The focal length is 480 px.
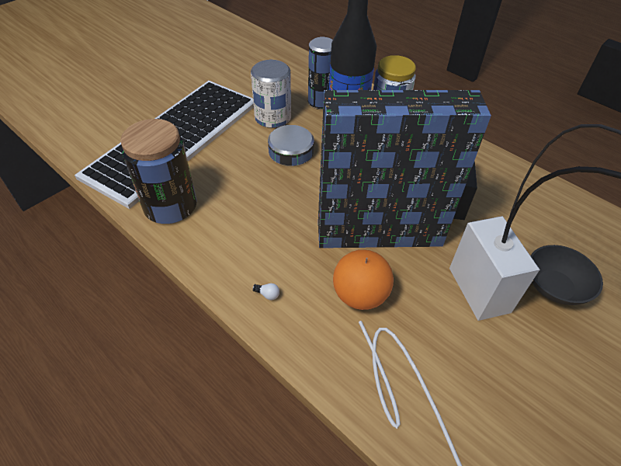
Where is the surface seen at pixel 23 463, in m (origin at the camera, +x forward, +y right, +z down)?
(1.127, -0.675, 0.542)

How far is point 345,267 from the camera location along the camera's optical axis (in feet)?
2.120

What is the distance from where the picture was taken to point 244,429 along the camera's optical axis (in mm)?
1185

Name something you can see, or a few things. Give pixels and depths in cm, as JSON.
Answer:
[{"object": "bowl", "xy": [566, 275], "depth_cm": 72.6}, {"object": "can", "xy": [272, 93], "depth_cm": 88.6}, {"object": "jar", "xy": [159, 170], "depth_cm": 69.1}]

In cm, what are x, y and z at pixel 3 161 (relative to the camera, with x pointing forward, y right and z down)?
(149.5, -95.9, -22.4)

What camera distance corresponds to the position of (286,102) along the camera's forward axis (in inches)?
36.16

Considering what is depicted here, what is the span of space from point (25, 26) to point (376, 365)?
1200 millimetres

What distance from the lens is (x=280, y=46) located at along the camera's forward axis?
115.4 centimetres

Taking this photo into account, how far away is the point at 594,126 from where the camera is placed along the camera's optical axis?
0.456 m

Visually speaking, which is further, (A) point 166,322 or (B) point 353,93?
(A) point 166,322

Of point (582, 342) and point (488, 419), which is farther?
point (582, 342)

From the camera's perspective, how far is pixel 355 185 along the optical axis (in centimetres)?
65.3

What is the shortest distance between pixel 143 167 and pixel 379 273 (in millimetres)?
366

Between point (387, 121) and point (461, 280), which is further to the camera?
point (461, 280)

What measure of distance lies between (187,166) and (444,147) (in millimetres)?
384

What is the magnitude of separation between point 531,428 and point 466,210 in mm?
340

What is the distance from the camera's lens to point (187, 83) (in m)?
1.047

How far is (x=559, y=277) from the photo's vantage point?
72.3 centimetres
